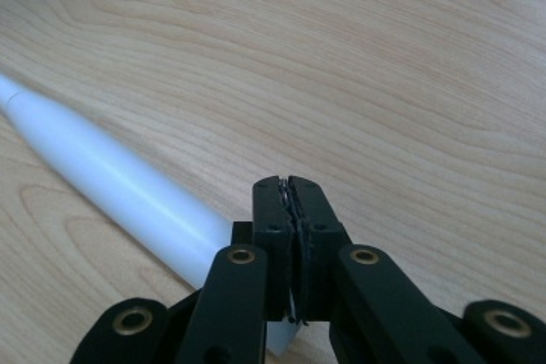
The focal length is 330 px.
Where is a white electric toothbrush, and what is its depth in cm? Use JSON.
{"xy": [102, 178], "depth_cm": 12.8}
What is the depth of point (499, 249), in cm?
12.4
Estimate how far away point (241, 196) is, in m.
0.137
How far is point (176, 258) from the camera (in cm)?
10.0
